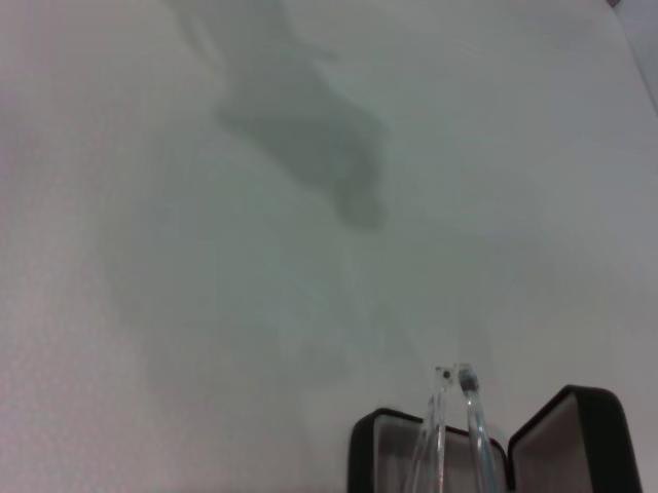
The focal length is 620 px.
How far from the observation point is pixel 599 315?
397mm

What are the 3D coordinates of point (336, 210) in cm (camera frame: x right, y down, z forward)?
(0.0, -1.9, 30.8)

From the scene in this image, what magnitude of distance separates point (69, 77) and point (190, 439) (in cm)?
15.3

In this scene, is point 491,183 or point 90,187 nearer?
point 90,187

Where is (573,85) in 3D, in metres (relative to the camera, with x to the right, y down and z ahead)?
(0.197, -0.135, 0.522)

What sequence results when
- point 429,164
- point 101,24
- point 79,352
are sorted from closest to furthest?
point 79,352
point 101,24
point 429,164

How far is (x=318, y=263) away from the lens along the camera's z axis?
285 mm

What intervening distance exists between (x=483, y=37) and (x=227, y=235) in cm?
30.8

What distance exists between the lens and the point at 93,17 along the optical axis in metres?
0.28

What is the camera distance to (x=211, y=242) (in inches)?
10.11

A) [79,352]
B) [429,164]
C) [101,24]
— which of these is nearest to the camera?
[79,352]

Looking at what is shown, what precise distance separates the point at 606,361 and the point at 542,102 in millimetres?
208

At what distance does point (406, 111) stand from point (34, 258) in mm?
241

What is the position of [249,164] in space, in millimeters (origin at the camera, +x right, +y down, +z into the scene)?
(-40, -39, 290)

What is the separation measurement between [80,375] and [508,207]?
0.28m

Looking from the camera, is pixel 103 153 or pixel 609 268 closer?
pixel 103 153

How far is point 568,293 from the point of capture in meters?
0.39

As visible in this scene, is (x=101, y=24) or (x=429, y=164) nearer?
(x=101, y=24)

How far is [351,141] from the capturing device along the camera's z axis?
1.115ft

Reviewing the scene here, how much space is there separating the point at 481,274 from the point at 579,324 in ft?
0.26

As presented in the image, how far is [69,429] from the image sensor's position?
0.20 metres

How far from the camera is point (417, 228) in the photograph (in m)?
0.34

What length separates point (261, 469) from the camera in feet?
0.74
